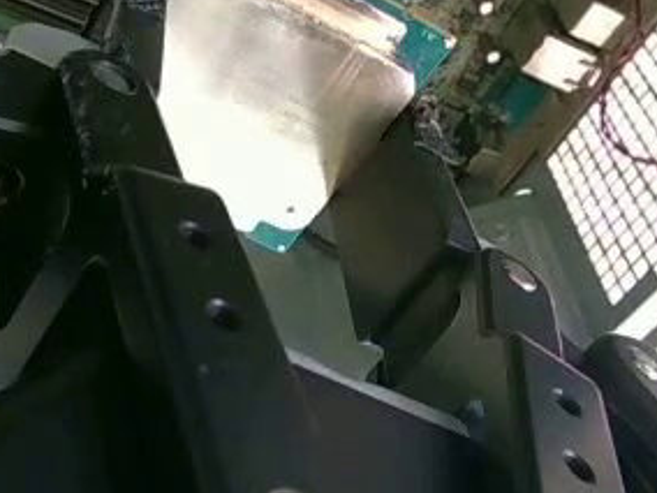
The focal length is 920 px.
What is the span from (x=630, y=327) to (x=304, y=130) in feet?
0.516

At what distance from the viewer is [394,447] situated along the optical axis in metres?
0.088

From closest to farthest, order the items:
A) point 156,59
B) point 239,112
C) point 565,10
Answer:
point 156,59 → point 239,112 → point 565,10

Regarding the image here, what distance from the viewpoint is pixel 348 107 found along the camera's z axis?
0.488 ft

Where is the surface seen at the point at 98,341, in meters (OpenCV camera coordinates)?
(-0.021, 0.009, 0.082)

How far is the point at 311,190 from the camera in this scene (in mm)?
157

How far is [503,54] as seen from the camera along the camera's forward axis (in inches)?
14.05

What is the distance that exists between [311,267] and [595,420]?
0.243 metres

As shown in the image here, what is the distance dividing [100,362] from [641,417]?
6.5 cm

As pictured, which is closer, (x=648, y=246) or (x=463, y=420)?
(x=463, y=420)

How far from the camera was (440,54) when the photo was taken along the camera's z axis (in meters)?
0.153

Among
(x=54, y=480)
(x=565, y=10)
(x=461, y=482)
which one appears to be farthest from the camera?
(x=565, y=10)

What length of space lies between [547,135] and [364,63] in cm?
22.5

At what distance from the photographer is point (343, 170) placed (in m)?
0.156

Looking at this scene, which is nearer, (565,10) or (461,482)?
(461,482)

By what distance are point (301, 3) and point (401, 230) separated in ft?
0.123

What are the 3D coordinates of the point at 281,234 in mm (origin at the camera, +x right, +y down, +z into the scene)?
(-9, -2, 162)

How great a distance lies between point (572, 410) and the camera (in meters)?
0.100

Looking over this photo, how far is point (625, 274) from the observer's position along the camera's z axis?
11.81 inches

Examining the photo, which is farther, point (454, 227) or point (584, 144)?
point (584, 144)

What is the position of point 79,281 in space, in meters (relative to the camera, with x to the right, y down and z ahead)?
(-0.025, 0.003, 0.090)

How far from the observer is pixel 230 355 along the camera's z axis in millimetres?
75
